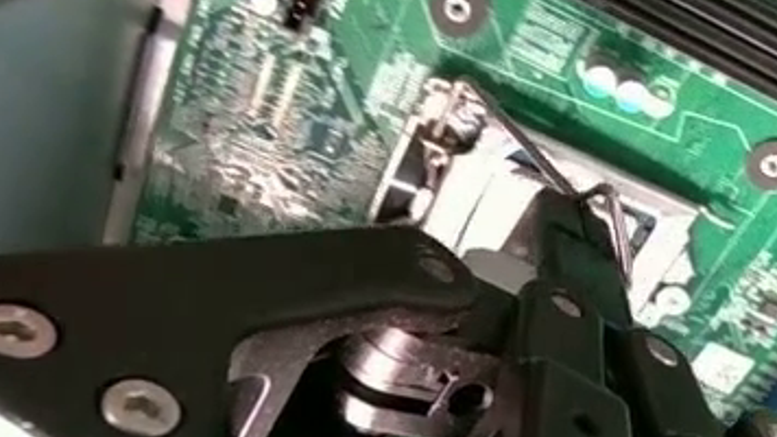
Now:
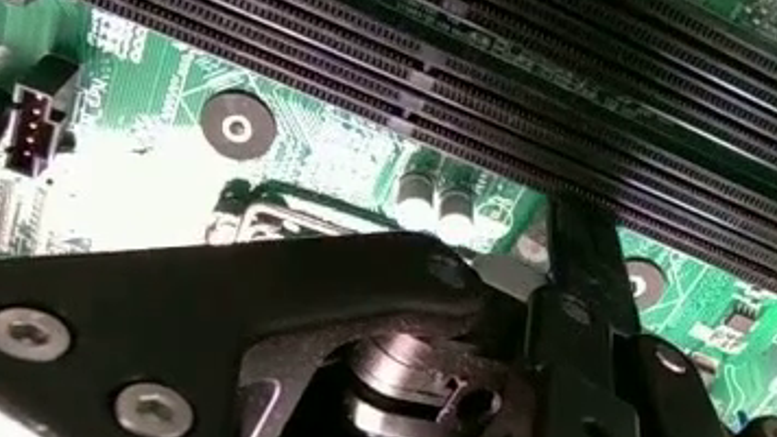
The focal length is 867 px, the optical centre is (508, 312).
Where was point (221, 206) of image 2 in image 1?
[437, 75]
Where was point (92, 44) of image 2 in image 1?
out of view
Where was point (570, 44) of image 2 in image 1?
out of view
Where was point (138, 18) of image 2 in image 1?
out of view
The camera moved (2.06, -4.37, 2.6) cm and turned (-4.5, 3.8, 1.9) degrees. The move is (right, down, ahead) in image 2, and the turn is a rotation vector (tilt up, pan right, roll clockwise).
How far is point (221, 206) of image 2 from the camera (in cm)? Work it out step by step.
Match in image 1: (437, 75)
Lens distortion: small
With the camera's turn undone = (437, 75) rotated by (4.5, -3.8, -1.9) degrees = (367, 1)
Shift in y = 1 − 206 = -205 px
Pixels from centre = 1 − 312 = -311 px
Depth = (focal length × move down − pixels from centre × move ahead) ÷ shift = (867 × (-4.37) − (-311) × 2.6) ÷ (-205) = (-3788.79 − (-808.6)) ÷ (-205) = -2980.19 ÷ (-205) = 14.5 cm
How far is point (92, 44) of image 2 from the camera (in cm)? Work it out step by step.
Match in image 1: out of view, so can't triangulate
Estimated depth ≈ 13.2 cm
